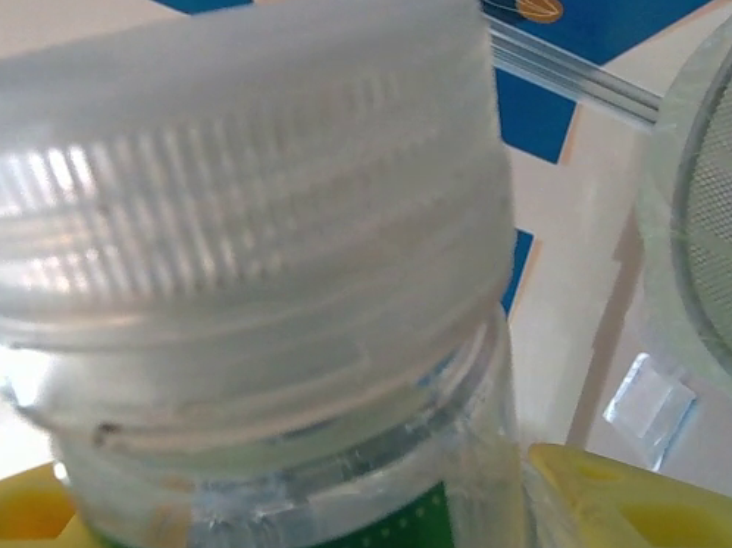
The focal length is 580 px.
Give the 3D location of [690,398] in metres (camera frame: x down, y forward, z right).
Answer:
(0.133, 0.622, 0.345)

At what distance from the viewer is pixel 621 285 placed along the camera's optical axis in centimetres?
84.9

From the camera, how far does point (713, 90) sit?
31.3 centimetres

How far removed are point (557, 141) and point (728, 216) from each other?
0.556 metres

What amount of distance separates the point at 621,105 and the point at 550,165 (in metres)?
0.137

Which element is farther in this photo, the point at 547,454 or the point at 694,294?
the point at 694,294

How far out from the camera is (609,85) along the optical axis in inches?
32.43

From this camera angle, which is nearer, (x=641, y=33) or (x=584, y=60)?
(x=641, y=33)

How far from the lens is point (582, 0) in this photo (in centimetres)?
68.0

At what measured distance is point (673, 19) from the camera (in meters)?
0.656

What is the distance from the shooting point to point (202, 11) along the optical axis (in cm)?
71.8

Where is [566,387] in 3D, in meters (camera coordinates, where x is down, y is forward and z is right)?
(0.162, 0.838, 0.288)

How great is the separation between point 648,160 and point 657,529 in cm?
29.4

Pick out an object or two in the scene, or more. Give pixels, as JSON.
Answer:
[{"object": "cap", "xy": [209, 171]}]

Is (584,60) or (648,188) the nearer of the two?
(648,188)

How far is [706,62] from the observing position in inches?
12.27

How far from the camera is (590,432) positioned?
0.780 m

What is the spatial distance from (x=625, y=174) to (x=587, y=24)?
0.238 meters
